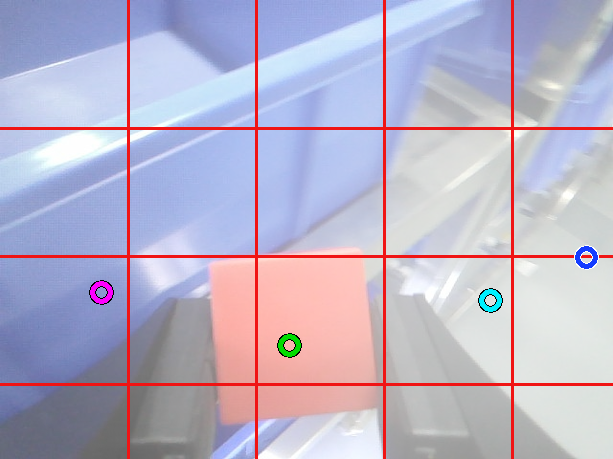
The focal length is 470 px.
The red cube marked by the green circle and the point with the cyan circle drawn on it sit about 142 centimeters from each other.
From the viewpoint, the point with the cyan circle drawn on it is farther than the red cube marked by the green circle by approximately 128 centimeters.
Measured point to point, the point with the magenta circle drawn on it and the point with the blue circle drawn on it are 162 centimeters apart.
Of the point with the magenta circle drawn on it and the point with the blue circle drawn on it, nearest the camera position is the point with the magenta circle drawn on it.
